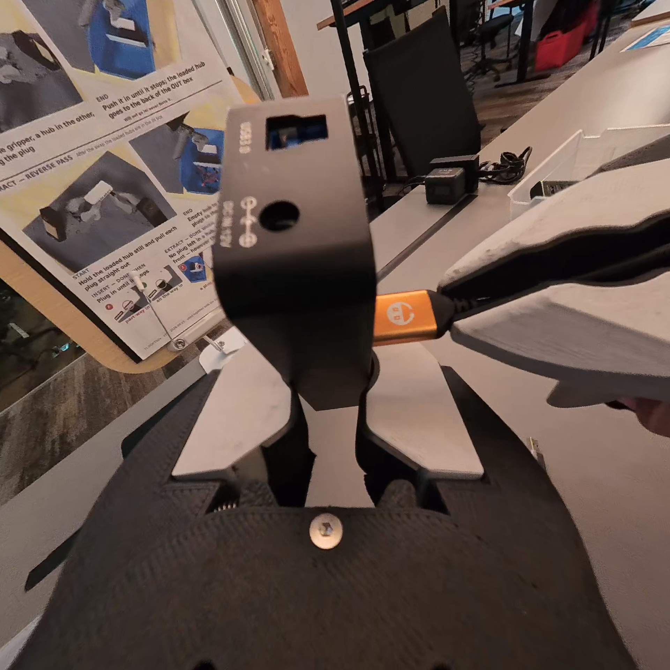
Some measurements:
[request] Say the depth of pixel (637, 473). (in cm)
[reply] About 23.9 cm
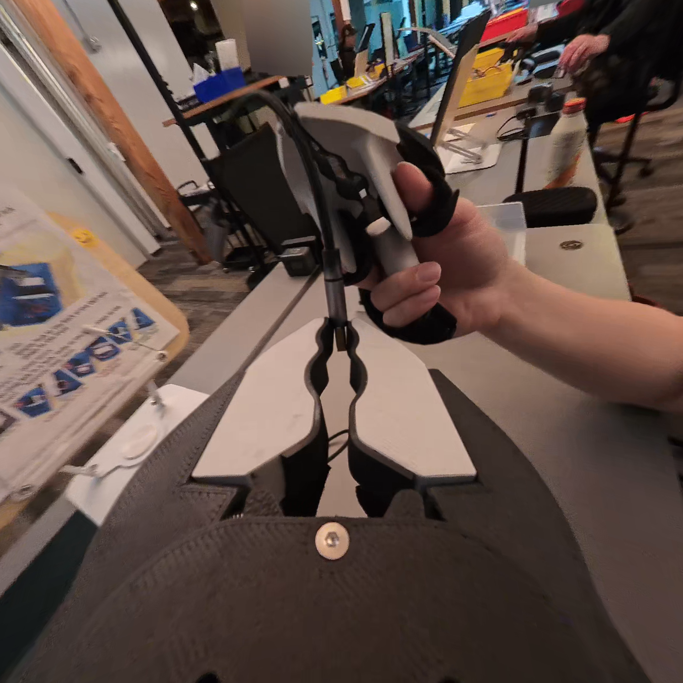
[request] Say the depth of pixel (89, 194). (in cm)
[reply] About 321.4 cm
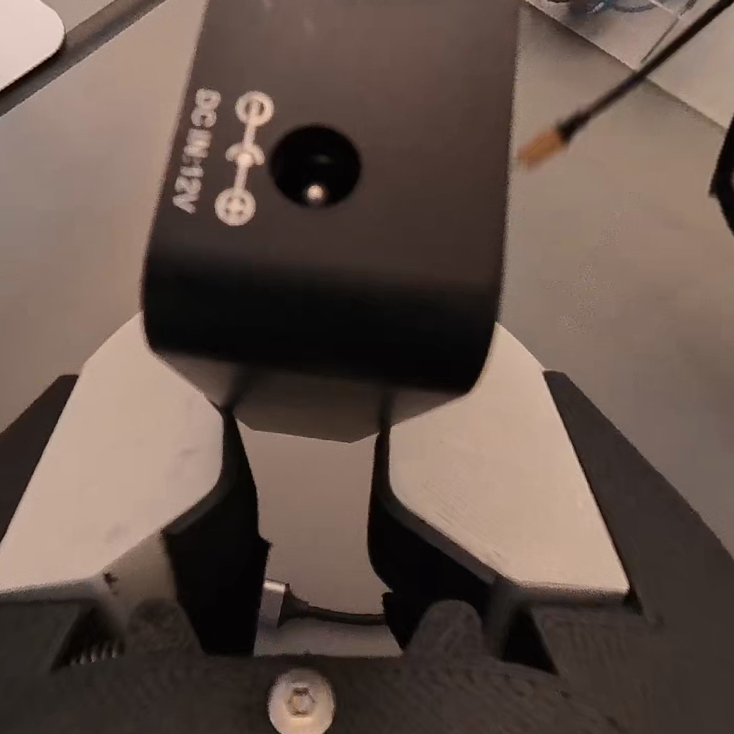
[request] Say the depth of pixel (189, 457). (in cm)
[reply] About 7.8 cm
